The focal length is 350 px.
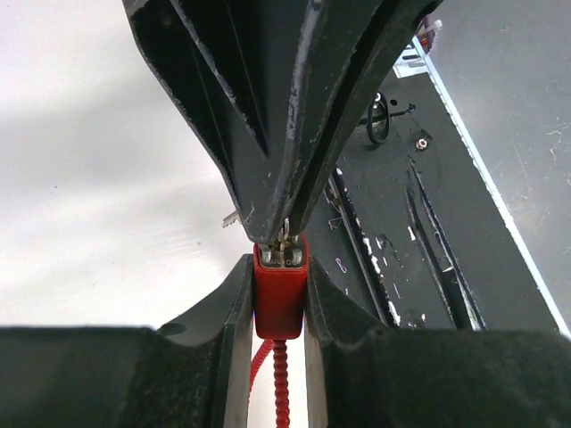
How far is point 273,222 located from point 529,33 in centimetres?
40.6

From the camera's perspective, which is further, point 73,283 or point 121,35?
point 121,35

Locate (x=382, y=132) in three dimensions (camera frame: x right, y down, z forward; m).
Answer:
(0.076, -0.070, 0.278)

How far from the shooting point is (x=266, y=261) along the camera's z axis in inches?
4.55

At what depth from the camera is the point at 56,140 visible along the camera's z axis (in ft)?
0.765

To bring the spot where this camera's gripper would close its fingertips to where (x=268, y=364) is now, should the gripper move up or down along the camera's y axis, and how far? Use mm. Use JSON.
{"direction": "down", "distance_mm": 71}

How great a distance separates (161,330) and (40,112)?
24.0 centimetres

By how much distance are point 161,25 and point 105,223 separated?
162mm

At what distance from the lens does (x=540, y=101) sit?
12.80 inches

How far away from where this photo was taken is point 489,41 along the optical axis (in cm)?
34.0

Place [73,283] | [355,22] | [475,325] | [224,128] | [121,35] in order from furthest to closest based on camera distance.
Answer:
[121,35], [475,325], [73,283], [224,128], [355,22]

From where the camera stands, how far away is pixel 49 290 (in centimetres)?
20.3

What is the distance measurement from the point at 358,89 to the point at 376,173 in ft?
0.614

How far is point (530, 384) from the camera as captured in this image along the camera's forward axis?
0.102 ft

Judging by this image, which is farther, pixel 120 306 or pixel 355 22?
pixel 120 306

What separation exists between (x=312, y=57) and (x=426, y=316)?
21.7 cm

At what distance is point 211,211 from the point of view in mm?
237

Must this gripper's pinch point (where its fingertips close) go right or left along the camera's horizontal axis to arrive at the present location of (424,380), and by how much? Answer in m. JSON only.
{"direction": "right", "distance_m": 0.016}

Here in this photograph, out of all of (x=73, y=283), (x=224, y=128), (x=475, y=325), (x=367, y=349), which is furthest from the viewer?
(x=475, y=325)

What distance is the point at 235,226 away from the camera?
23.7cm

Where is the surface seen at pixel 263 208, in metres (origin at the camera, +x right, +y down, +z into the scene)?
(-0.007, -0.003, 0.109)

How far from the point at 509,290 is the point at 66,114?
342 mm

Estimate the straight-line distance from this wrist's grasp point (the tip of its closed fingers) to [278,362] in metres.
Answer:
0.041

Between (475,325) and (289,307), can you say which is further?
(475,325)

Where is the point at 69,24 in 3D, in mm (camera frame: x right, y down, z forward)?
(-168, -149, 263)

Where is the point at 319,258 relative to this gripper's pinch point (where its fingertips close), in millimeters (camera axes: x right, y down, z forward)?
(28, 10, 108)

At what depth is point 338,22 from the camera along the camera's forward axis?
0.215 feet
